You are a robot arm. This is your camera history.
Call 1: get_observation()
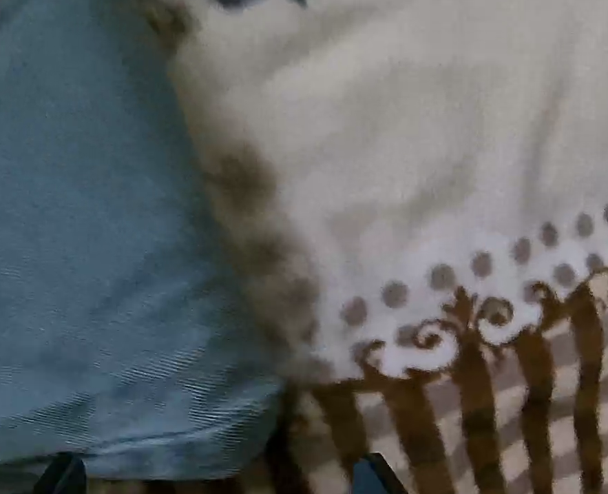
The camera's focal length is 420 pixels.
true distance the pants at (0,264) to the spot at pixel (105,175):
1.9 in.
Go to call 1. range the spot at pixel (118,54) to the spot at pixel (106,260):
2.9 in.
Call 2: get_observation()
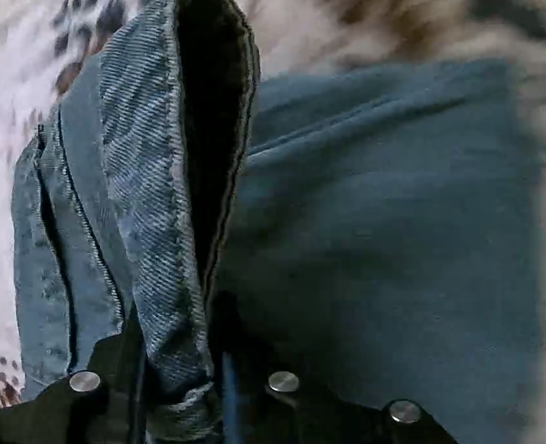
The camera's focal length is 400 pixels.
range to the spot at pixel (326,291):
5.4 in.
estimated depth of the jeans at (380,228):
5.2 in.
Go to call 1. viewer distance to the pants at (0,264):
4.4 in.
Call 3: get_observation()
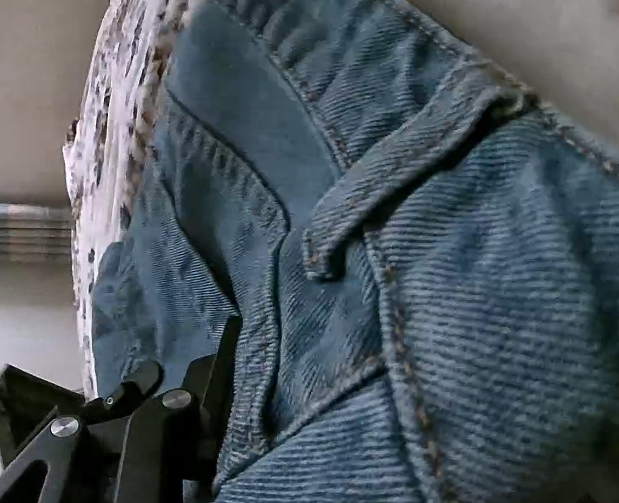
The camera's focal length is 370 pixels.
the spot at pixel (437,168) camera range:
2.9 in.
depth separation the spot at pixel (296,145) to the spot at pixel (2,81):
33.9 in.
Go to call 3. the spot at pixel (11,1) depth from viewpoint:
29.2 in.
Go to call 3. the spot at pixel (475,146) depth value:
2.7 in.
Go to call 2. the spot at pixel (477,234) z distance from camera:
4.7 in.
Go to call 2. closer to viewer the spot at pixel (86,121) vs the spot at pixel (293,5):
The spot at pixel (86,121).
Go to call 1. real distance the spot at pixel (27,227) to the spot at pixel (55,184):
0.7 in.
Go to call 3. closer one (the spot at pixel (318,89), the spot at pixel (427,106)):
The spot at pixel (427,106).
